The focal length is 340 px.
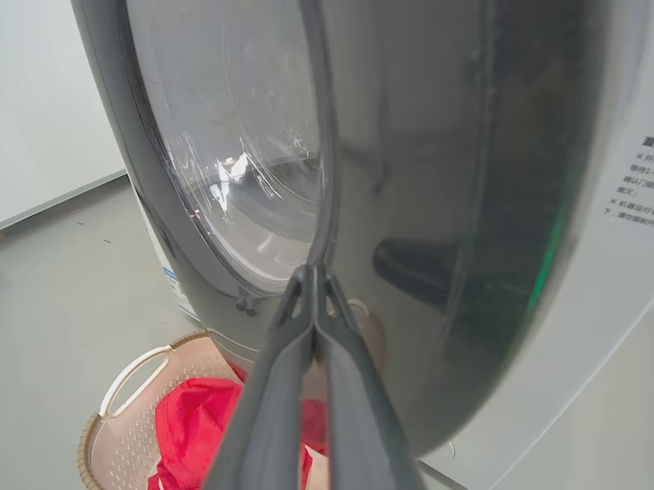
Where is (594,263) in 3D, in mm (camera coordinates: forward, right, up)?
(210, 160, -11)

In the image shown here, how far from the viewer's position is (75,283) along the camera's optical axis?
731mm

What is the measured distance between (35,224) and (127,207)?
0.846ft

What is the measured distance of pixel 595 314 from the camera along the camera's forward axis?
22.5 cm

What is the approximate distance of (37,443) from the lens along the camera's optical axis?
0.451m

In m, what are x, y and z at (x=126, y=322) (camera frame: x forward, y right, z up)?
(0.655, -0.412, -0.160)

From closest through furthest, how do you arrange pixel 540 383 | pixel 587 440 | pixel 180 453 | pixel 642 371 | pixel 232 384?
pixel 540 383
pixel 180 453
pixel 232 384
pixel 587 440
pixel 642 371

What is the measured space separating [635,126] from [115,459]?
0.535 meters

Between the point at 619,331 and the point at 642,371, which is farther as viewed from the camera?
the point at 642,371

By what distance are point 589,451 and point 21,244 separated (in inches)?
51.23

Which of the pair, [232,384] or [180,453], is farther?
[232,384]

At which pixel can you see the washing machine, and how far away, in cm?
(627, 286), 20.6 cm

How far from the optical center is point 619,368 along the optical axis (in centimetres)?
64.8

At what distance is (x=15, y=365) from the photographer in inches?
21.64

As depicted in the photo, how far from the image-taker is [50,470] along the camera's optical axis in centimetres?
42.6

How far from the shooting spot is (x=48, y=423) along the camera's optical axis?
0.476 metres

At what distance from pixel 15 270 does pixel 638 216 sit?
43.02 inches

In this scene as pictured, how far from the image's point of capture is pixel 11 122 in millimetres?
711
